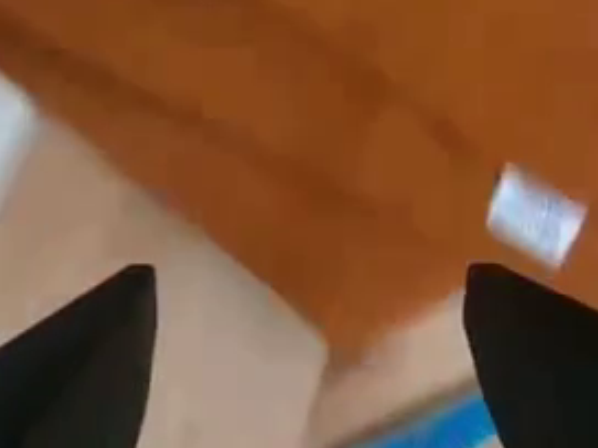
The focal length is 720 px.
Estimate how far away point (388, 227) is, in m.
0.175
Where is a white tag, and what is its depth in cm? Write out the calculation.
Pixel: (533, 216)
Endpoints: (517, 246), (550, 186)
Size in pixels = √((550 - 517)² + (246 - 186)²) = 68 px
Real size ≈ 1.7 cm
Distance from the camera = focal length × real size / size in pixels = 720 × 1.7 / 68 = 18.0 cm
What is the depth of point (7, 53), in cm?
15.6
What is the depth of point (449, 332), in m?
0.189
